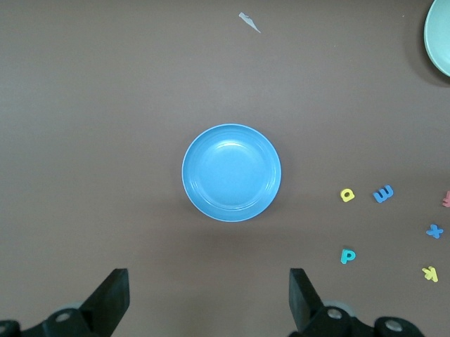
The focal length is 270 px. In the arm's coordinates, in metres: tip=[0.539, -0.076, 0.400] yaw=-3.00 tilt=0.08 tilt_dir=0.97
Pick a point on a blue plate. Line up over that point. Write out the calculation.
Blue plate: at (232, 166)
Spot straight below the gripper: (232, 173)
Offset right in the picture ≈ 0.000 m
Offset up in the picture ≈ 0.014 m
Picture right, in the arm's axes = (cos(yaw), sin(yaw)) = (cos(-3.00), sin(-3.00)) = (-0.990, -0.141)
Picture up, in the arm's axes = (-sin(yaw), cos(yaw)) = (0.141, -0.990)
Move = offset right × picture right + offset up × picture up = 0.000 × (-0.990, -0.141) + 0.014 × (0.141, -0.990) = (0.002, -0.014) m
Target = tip + move = (0.539, -0.076) + (0.002, -0.014) = (0.541, -0.090) m
Length of the move = √(0.002² + (-0.014)²) = 0.014 m
Lined up before the move (within 0.02 m)? 0.014 < 0.02, so yes
